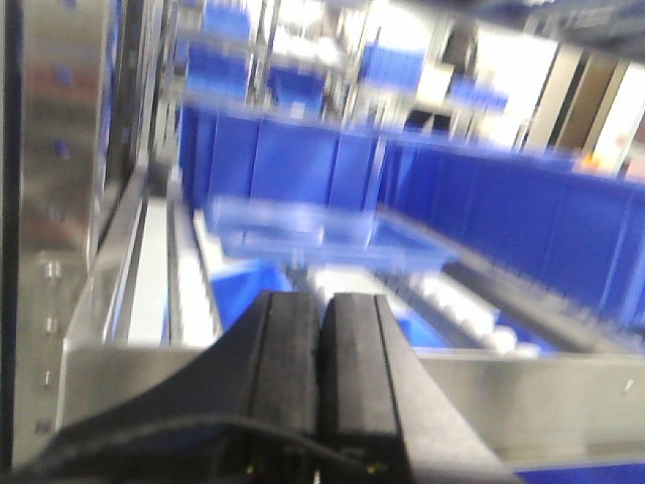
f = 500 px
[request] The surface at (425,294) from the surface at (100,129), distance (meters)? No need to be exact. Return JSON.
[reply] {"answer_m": 0.48}
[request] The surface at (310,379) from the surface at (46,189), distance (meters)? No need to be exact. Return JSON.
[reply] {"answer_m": 0.33}
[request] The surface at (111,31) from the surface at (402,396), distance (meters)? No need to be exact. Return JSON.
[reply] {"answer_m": 0.32}
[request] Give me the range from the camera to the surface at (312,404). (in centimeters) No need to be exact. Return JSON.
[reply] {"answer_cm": 8}
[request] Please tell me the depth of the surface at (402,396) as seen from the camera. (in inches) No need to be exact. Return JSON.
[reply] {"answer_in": 3}
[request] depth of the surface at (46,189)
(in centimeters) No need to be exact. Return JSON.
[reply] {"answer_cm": 35}
